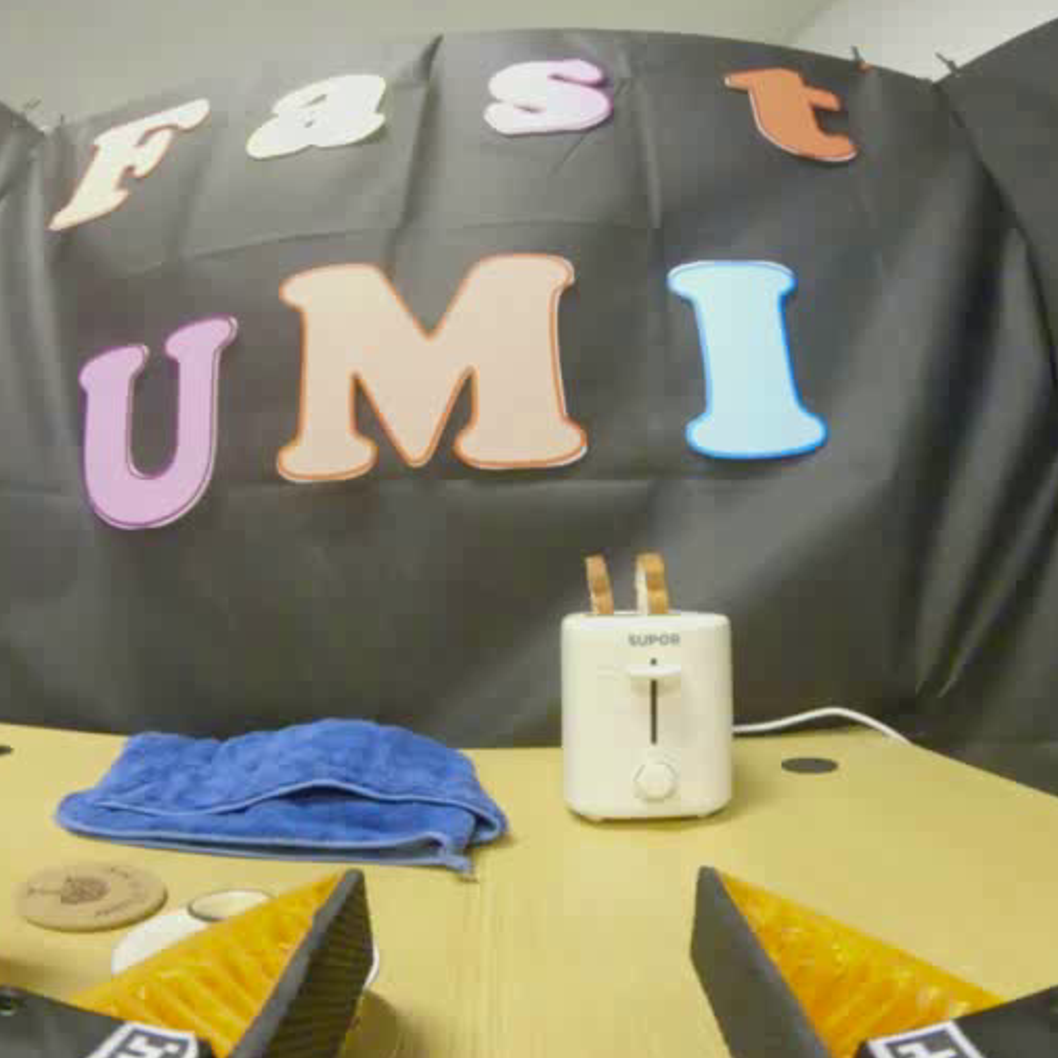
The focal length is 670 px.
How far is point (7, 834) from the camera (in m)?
0.361
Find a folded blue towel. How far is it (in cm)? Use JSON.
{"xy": [285, 792], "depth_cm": 44.2}
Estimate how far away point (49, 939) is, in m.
0.238
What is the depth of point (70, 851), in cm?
36.1
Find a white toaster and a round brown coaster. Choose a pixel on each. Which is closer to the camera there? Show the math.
White toaster: at (646, 713), depth ≈ 47.2 cm
Round brown coaster: at (91, 895), depth ≈ 29.2 cm
Compare the depths: 29.2 < 47.2
Closer to the camera: round brown coaster
